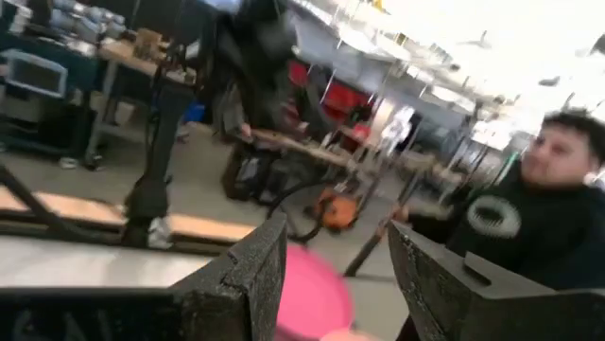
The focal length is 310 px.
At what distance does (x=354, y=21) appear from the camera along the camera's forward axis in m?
4.53

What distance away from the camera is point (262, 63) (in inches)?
14.67

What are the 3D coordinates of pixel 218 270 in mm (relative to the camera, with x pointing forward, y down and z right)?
(65, 21, -18)

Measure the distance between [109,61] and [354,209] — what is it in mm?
2540

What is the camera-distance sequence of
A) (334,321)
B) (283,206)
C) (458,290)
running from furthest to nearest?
(283,206) > (334,321) > (458,290)

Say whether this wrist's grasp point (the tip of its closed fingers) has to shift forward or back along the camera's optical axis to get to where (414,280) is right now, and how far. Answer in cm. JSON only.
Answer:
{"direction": "back", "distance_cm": 2.5}

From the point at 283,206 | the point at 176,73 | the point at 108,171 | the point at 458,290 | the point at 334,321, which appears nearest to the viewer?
the point at 458,290

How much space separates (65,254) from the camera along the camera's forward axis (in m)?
0.61

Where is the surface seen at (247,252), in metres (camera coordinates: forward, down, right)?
(0.074, 0.020, -0.014)

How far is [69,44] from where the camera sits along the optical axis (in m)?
2.08

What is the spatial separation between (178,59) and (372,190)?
10.915ft

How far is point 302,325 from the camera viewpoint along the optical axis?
447mm

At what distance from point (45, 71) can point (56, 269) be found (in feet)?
6.76

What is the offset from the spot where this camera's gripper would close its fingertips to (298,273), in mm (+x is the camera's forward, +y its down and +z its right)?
(443, 165, -20)

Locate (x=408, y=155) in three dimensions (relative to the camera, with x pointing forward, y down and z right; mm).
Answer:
(3713, -192, 1283)

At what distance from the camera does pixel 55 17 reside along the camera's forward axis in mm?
2005

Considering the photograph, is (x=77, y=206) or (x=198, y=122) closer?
(x=77, y=206)

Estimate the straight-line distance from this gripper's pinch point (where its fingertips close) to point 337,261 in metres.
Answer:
2.70

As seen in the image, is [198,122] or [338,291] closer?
[338,291]

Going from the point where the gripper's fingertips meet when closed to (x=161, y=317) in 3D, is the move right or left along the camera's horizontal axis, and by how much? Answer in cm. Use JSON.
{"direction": "left", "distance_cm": 2.8}

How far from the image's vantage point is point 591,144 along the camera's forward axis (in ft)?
2.31

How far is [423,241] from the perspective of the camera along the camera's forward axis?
0.270ft

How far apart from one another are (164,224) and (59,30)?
2.13m

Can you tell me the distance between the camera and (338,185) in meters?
3.30

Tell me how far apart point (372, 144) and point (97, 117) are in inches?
113.85

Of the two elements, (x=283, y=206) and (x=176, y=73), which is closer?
(x=176, y=73)

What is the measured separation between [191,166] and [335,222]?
5.298 ft
